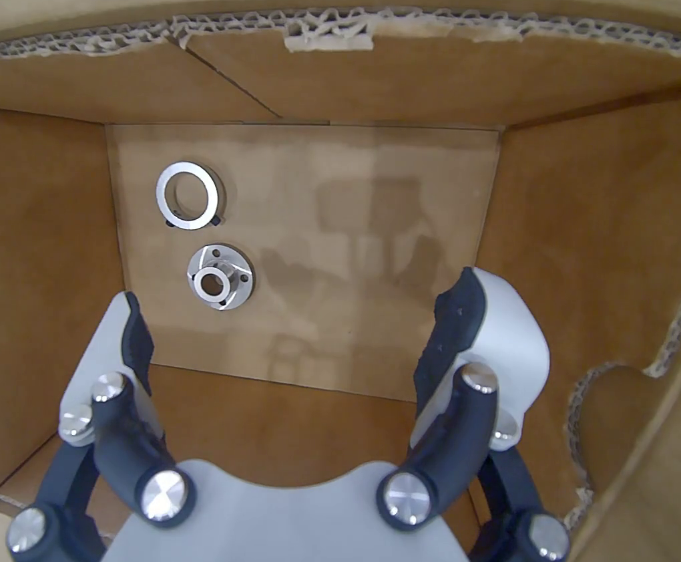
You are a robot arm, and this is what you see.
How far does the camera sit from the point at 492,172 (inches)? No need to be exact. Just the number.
9
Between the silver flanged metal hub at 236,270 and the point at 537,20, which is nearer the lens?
point at 537,20
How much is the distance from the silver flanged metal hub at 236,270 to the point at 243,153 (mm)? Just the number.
89
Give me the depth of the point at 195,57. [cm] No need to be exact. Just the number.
9
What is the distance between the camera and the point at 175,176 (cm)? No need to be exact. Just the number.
22
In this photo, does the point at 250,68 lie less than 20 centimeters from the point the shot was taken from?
Yes.
